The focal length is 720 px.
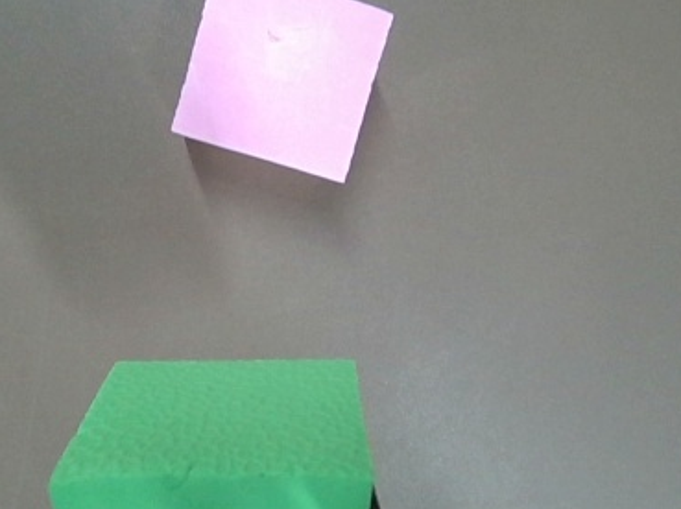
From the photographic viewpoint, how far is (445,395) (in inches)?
12.99

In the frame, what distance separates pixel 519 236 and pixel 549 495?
124 mm

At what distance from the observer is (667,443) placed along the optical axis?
1.141 ft

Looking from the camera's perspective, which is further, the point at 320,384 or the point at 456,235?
the point at 456,235

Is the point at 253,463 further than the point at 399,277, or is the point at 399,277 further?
the point at 399,277

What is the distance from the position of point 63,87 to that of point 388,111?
0.14 metres

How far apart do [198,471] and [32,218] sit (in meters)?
0.21

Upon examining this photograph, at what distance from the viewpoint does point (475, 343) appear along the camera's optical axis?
328 mm

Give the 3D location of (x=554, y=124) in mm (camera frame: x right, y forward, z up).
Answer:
(91, 320, 56)

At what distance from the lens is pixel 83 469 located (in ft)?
0.40

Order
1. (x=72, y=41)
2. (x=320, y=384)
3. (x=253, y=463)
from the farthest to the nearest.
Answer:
(x=72, y=41) > (x=320, y=384) > (x=253, y=463)

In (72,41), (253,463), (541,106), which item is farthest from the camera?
(541,106)

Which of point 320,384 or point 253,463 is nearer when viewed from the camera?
point 253,463

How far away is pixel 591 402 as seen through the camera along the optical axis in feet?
1.12

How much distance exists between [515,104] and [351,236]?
0.296 ft

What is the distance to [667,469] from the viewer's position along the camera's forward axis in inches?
13.78

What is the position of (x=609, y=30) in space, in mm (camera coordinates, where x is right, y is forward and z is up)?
(113, 317, 95)

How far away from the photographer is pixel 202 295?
1.013 ft

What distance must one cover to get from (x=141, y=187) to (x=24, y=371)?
3.82 inches

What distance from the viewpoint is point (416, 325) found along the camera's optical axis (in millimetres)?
324

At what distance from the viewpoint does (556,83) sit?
318 millimetres

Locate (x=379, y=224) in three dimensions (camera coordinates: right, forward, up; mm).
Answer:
(16, 315, 13)

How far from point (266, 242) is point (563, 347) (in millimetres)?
143
